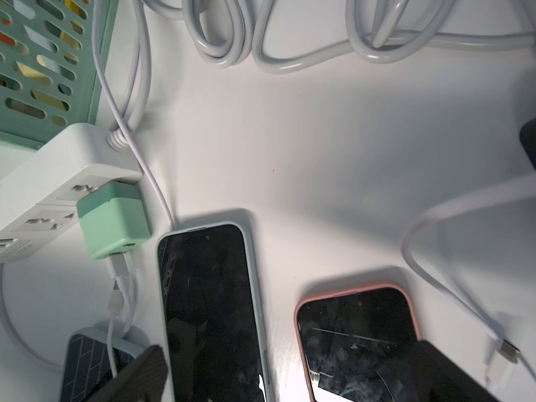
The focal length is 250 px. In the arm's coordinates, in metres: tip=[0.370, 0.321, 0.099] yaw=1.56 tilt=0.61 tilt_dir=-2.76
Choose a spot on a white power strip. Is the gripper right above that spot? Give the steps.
White power strip: pixel (22, 204)
Going straight down, the gripper lands at: (311, 300)
Gap right in the image ~ -0.200 m
Gap up in the image ~ 0.059 m
Image right, in the arm's axes = (cos(yaw), sin(yaw)) = (cos(1.56), sin(1.56)) = (0.011, 1.000)
Image up, in the arm's axes = (-sin(yaw), cos(yaw)) = (-1.000, 0.011)
Move = gap right * image right + gap up * image up = -0.200 * (0.011, 1.000) + 0.059 * (-1.000, 0.011) = (-0.061, -0.199) m
Goal = tip + move = (0.370, 0.321) + (-0.061, -0.199) = (0.309, 0.122) m
Distance to move = sqrt((-0.061)**2 + (-0.199)**2) = 0.208 m
Lined up (within 0.02 m)? 0.208 >= 0.02, so no
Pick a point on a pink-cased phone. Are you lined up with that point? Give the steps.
Pink-cased phone: pixel (355, 326)
Going straight down, the gripper lands at: (311, 300)
Gap right in the image ~ 0.027 m
Gap up in the image ~ -0.013 m
Image right, in the arm's axes = (cos(yaw), sin(yaw)) = (cos(1.56), sin(1.56)) = (0.011, 1.000)
Image up, in the arm's axes = (-sin(yaw), cos(yaw)) = (-1.000, 0.011)
Move = gap right * image right + gap up * image up = 0.027 * (0.011, 1.000) + (-0.013) * (-1.000, 0.011) = (0.013, 0.027) m
Goal = tip + move = (0.370, 0.321) + (0.013, 0.027) = (0.383, 0.348) m
Distance to move = sqrt(0.013**2 + 0.027**2) = 0.030 m
Lined up (within 0.02 m)? 0.030 >= 0.02, so no
